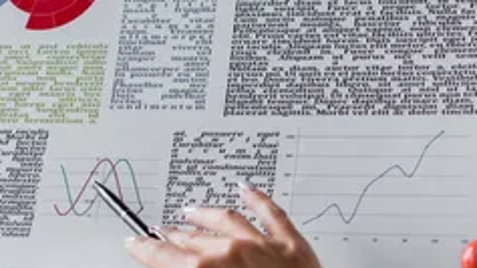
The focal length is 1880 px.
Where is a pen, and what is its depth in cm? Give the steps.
Location: (125, 212)
Endpoints: (95, 184), (164, 238)
Apparent span = √((164 − 95)² + (238 − 184)²) = 88 px
Real span ≈ 5.2 cm
Depth = focal length × real span / apparent span = 1880 × 5.2 / 88 = 111.1 cm
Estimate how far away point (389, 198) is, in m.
1.12
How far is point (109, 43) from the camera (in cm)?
118.1
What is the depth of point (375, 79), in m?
1.13
